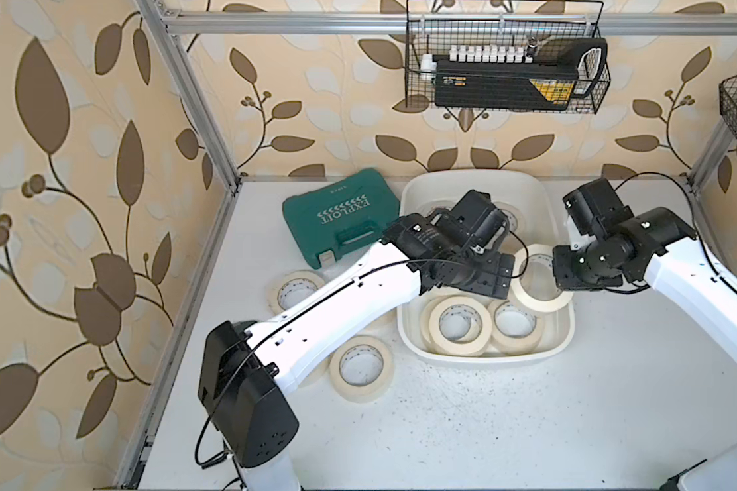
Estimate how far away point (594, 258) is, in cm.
66.0
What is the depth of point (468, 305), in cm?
91.9
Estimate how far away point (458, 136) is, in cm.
117.0
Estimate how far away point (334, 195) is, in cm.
113.6
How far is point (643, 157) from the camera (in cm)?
121.4
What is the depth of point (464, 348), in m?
0.886
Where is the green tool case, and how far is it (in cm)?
(329, 220), 108.5 cm
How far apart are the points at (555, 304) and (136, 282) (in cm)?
75.4
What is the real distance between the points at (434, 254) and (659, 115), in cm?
84.4
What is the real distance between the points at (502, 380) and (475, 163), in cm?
55.6
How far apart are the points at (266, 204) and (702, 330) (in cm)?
99.9
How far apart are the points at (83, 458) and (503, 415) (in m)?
0.680
